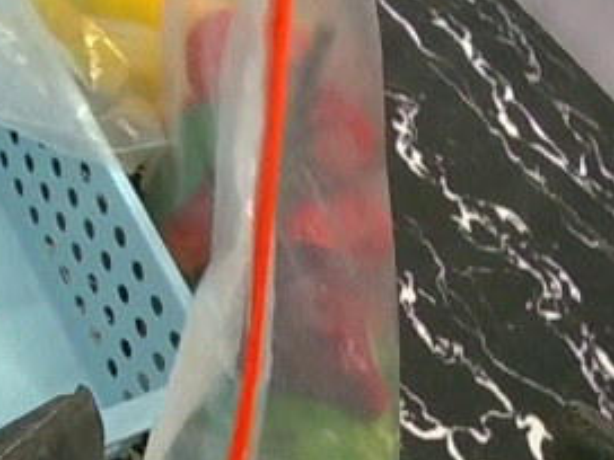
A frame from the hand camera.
In this image, which is closer: the point at (44, 231) or the point at (547, 418)?

point at (44, 231)

Please estimate how far the point at (150, 41) lies from the point at (463, 355). [centimeters] Just the number.

22.4

Please report the distance between the lens and the point at (484, 260). [centimeters] Just the number.

51.8

Tell me how far into the scene the point at (463, 355) sits, measured from the camera. [centimeters] Just the number.

46.6

What's the camera's distance to the point at (53, 384) in centimeters? Just the number.

35.0

Report the depth value at the point at (150, 41). [centimeters] Just the number.

39.3

Range to the point at (574, 172) in centimeters? Just the number.

62.0

Determine the distance from the point at (547, 418) to the point at (574, 172). [centimeters] Just the number.

21.6

